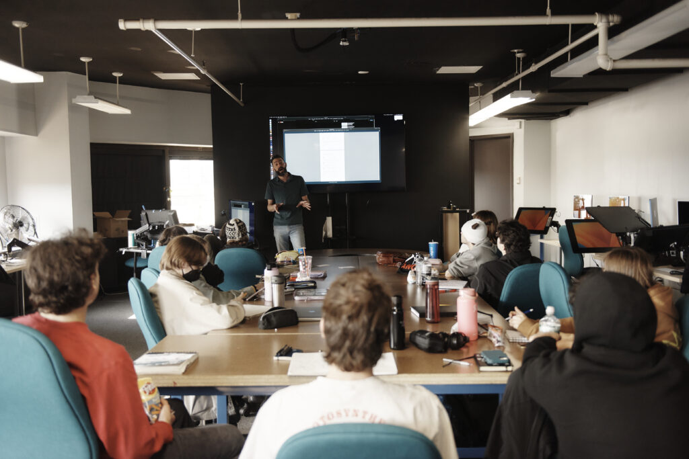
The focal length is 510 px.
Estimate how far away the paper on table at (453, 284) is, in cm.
330.3
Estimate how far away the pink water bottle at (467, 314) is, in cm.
218.2
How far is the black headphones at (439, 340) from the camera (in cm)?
205.5
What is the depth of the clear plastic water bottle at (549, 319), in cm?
207.0
